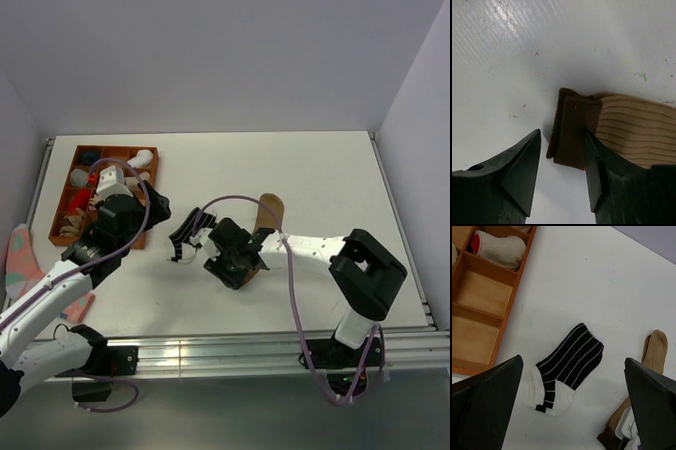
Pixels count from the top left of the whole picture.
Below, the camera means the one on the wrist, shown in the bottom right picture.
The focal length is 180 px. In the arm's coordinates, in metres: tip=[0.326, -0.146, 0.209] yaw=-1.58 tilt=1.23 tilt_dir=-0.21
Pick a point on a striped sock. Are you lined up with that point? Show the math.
Striped sock: at (571, 360)
Spot straight below the gripper: (521, 377)
Gap right in the image ≈ 0.091 m
Gap up in the image ≈ 0.036 m
Image right, in the arm's axes = (cos(yaw), sin(yaw)) = (cos(-1.58), sin(-1.58)) = (-0.009, -1.000)
Image up, in the arm's axes = (-sin(yaw), cos(yaw)) = (1.000, -0.009)
Move = gap right × image right + gap up × image up = 0.091 × (-0.009, -1.000) + 0.036 × (1.000, -0.009) = (0.035, -0.091) m
Goal = tip + move = (0.326, -0.146) + (0.035, -0.091) = (0.361, -0.237) m
Length of the move = √(0.035² + (-0.091)²) = 0.097 m
Lined up (within 0.02 m)? 0.097 ≥ 0.02, so no
